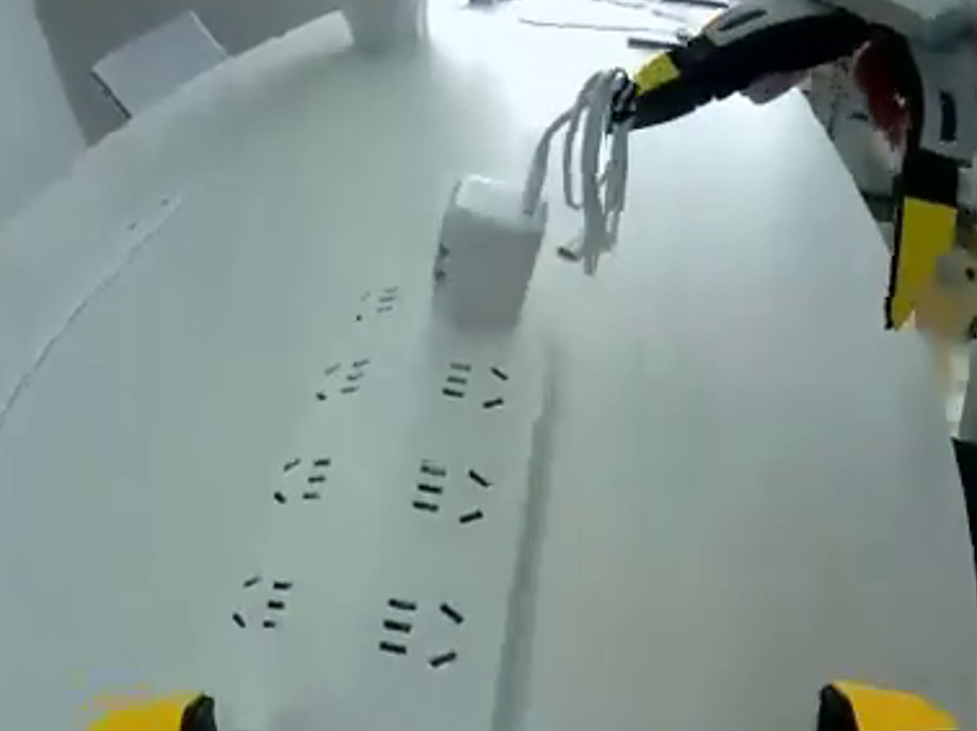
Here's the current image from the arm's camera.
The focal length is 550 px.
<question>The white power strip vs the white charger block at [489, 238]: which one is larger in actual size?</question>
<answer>white power strip</answer>
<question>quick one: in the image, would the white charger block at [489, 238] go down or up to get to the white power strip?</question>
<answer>down</answer>
